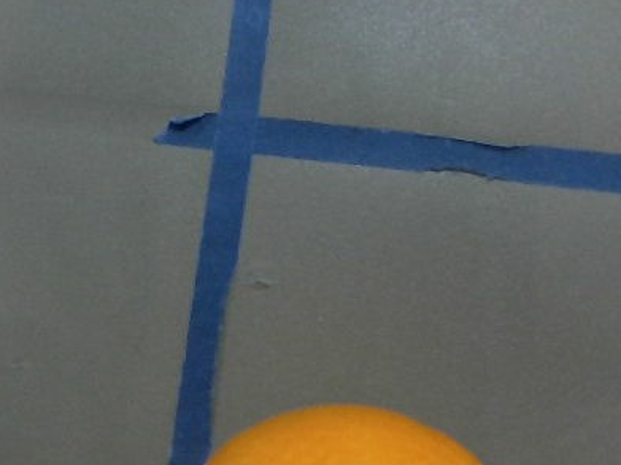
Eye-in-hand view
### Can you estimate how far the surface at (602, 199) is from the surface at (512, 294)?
3.3 cm.

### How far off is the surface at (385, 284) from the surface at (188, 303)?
4.9 cm.

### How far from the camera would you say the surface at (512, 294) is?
18.3 cm.

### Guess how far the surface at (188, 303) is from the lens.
18.1 cm.

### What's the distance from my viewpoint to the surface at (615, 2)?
19.3 cm.

